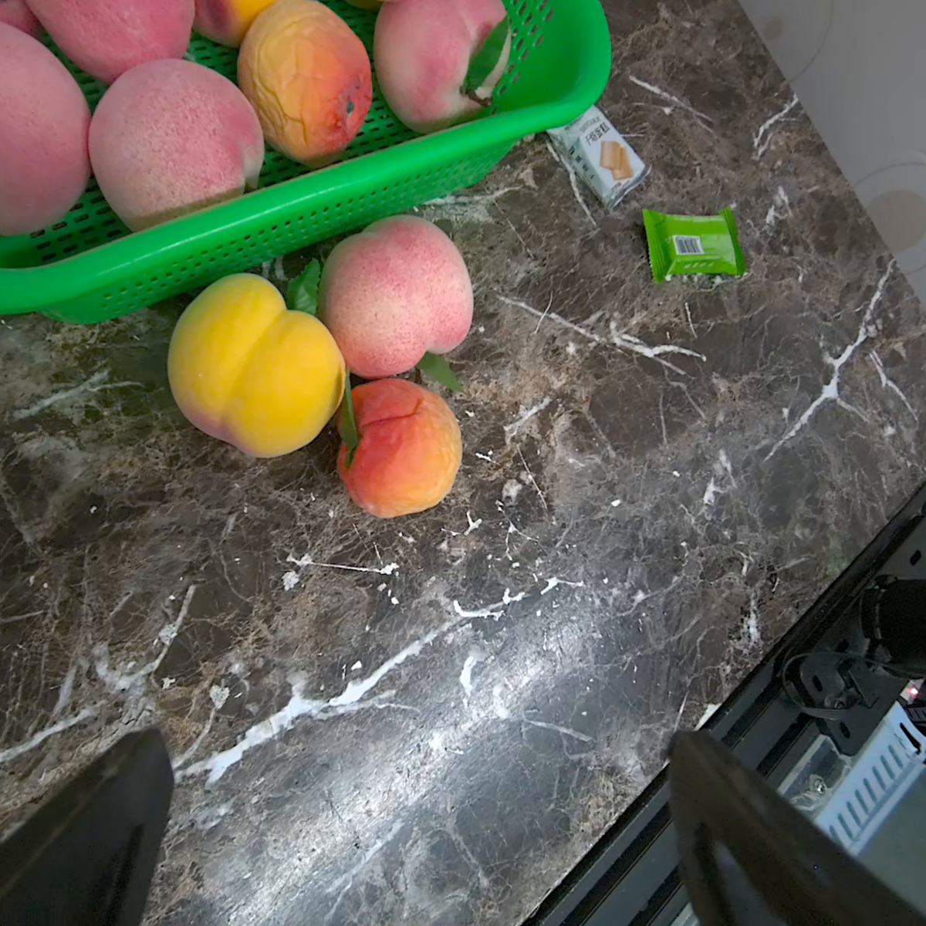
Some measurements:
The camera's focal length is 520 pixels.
When the pink peach near (x=397, y=284) is pulled away from the green snack packet near (x=691, y=242), which side of the pink peach near (x=397, y=284) goes last, right or left? -> right
Shifting my gaze from the green snack packet near (x=691, y=242) to the pink peach near (x=397, y=284) in this shot, do my eyes move left or right? -> left
If the gripper pulled the orange-red peach near (x=305, y=82) sideways toward itself, which way would the orange-red peach near (x=305, y=82) slide, left or right, from the camera's view? -> right
Scanning the camera image from right to left, does the orange-red peach near (x=305, y=82) show up later than the gripper? -> yes
Relative to the pink peach near (x=397, y=284), does the green snack packet near (x=691, y=242) belong to the background or the foreground of the shot? -> the background
If you swept your eyes down from the top edge of the picture, which of the orange-red peach near (x=305, y=82) or the pink peach near (x=397, y=284) would you come to first? -> the orange-red peach
